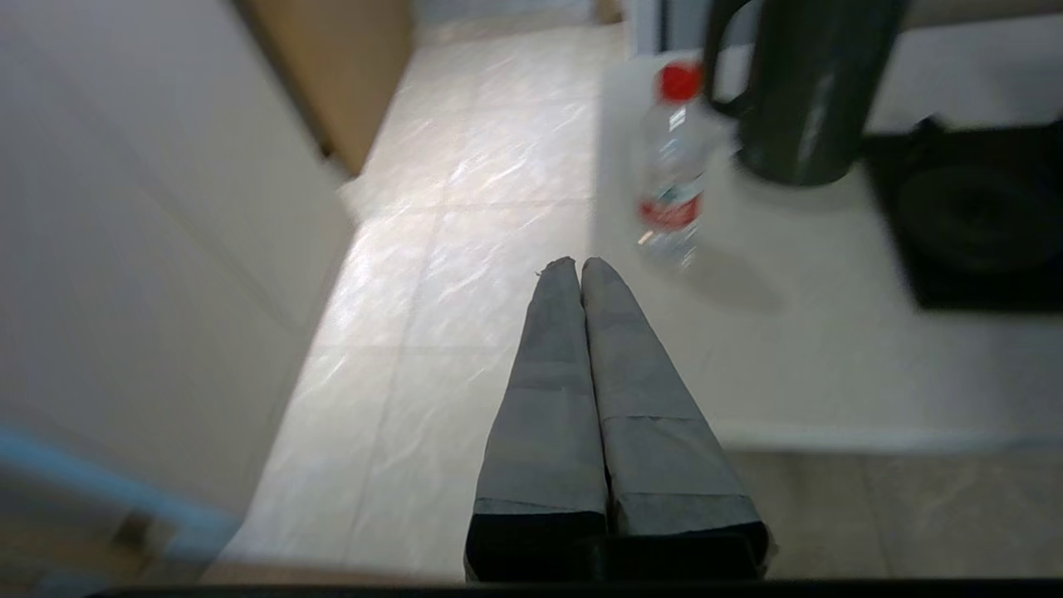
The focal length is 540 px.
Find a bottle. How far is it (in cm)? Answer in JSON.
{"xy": [673, 131], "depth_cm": 46.0}
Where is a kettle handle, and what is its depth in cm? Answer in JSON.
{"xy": [721, 105], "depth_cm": 57.0}
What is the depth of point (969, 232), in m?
0.511
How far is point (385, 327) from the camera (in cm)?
169.6
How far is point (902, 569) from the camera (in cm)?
107.5
